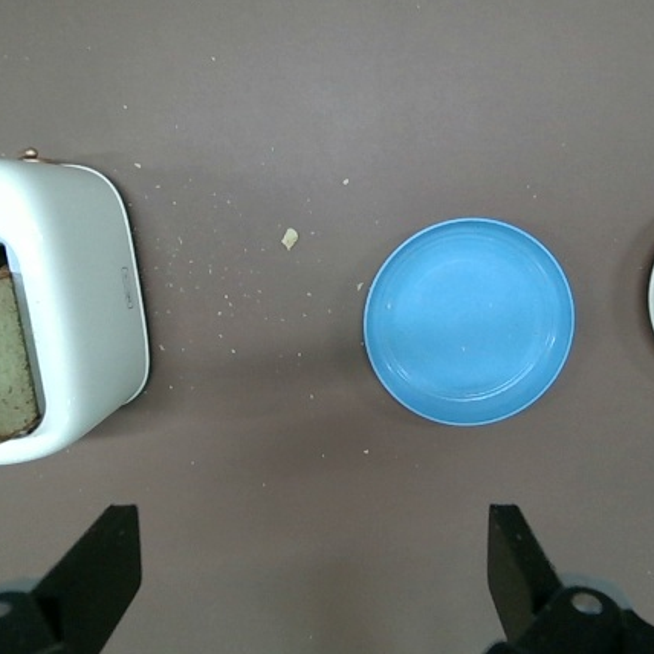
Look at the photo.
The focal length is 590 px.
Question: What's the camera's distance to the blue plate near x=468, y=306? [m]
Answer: Roughly 0.570 m.

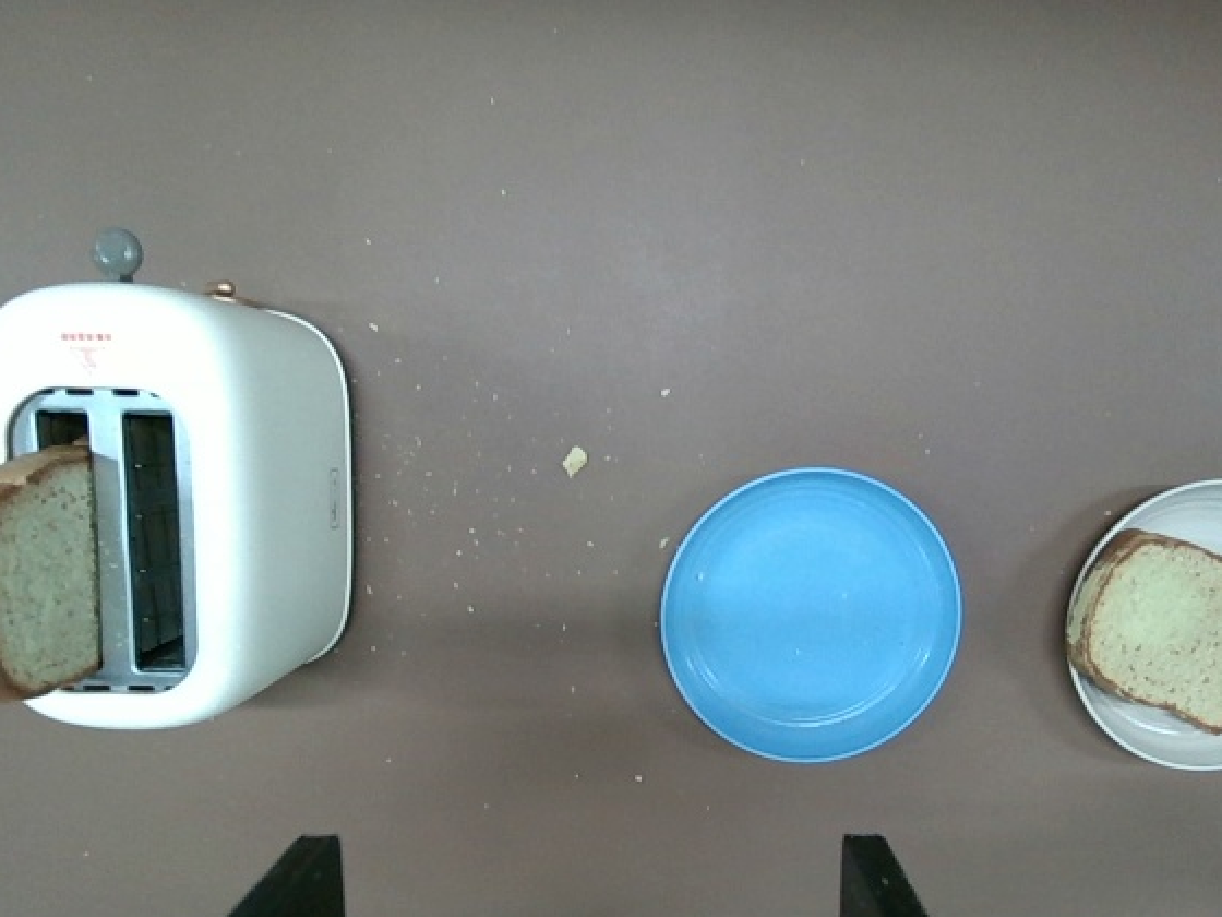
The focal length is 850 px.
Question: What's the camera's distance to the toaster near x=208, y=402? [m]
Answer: Roughly 0.403 m.

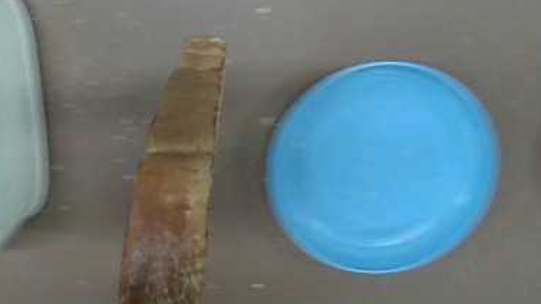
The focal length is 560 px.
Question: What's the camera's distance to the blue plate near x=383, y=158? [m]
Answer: Roughly 0.508 m.

